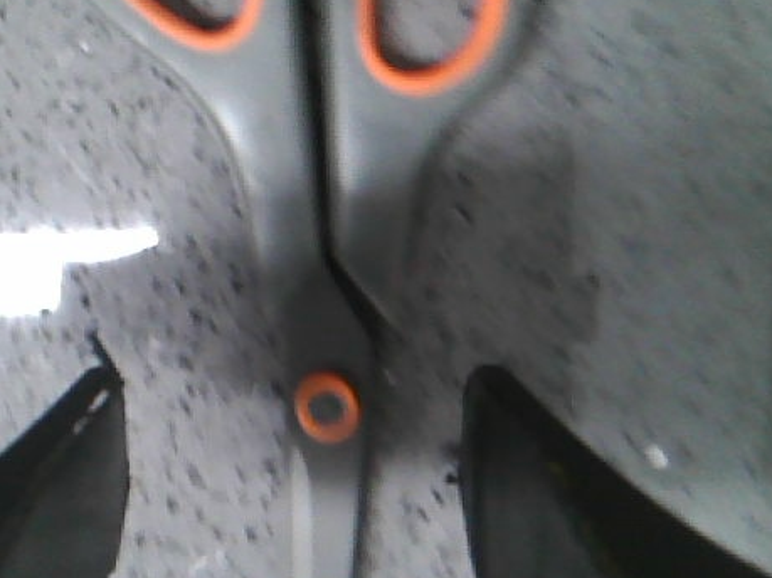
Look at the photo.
Prompt: which direction should the robot hand go, and how much, to face the scissors seen at (330, 148) straight on
I need it in inches.
Response: Right 0.2in, up 1.2in.

Prompt: What is the depth value of the scissors seen at (330, 148)? I need it in inches.
Response: About 5.4in.

